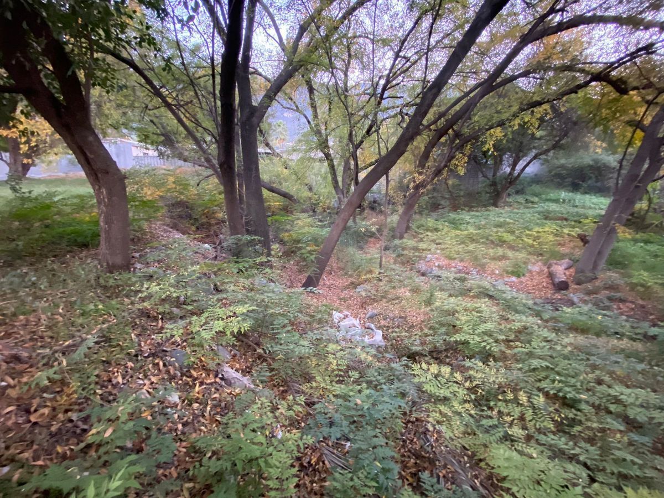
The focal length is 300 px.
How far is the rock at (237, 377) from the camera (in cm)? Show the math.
Edges: (220, 367), (255, 388)
True size ≈ 40.3 cm
Size in pixels = √((255 - 220)² + (388 - 367)²) = 41 px
Depth = focal length · true size / size in pixels = 300 · 40.3 / 41 = 294.9 cm
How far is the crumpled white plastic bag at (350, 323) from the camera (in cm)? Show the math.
Edges: (336, 323), (359, 321)
True size ≈ 36.2 cm
Size in pixels = √((359 - 336)² + (323 - 321)²) = 23 px
Depth = focal length · true size / size in pixels = 300 · 36.2 / 23 = 472.2 cm
